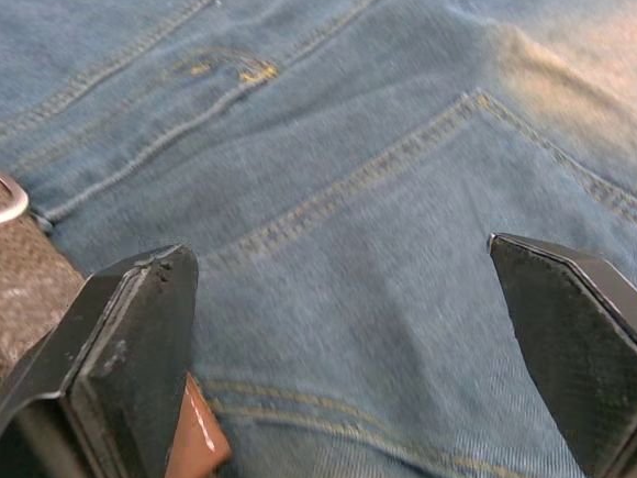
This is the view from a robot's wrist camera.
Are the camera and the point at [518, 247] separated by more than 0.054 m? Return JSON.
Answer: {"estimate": true}
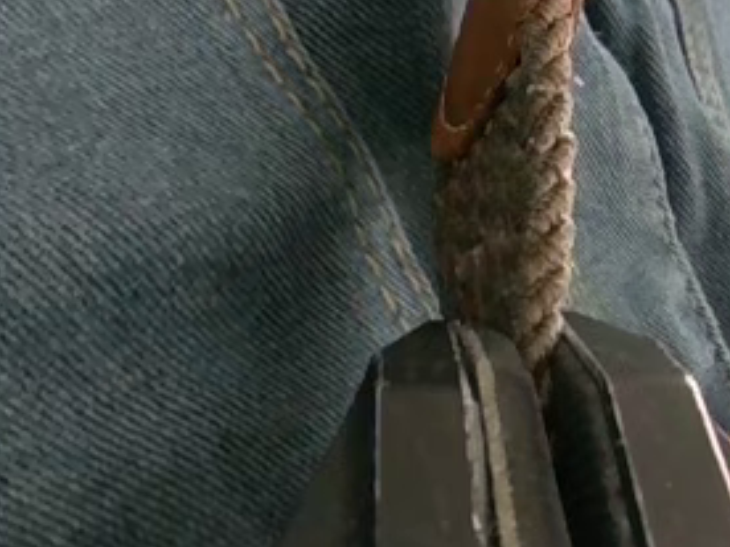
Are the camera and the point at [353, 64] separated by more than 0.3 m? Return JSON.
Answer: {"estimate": false}
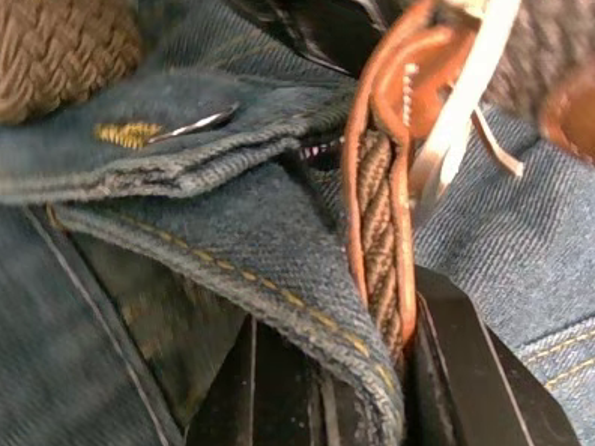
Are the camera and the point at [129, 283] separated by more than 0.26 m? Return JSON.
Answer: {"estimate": false}
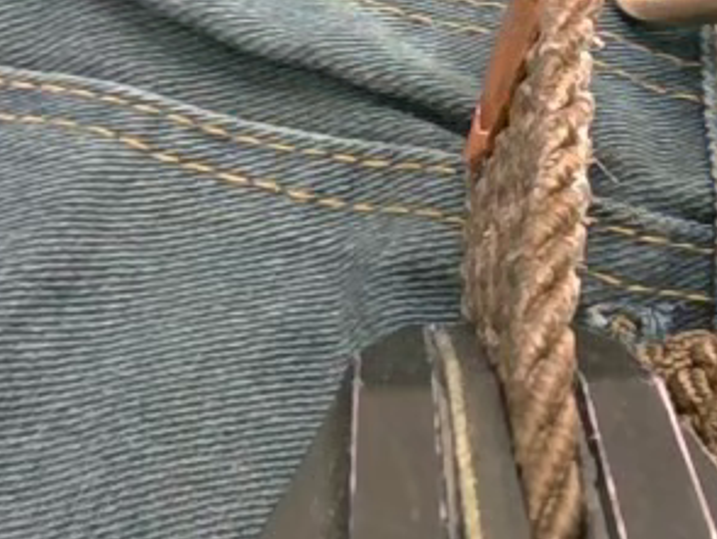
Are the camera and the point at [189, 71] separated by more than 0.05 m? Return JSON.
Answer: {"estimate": true}
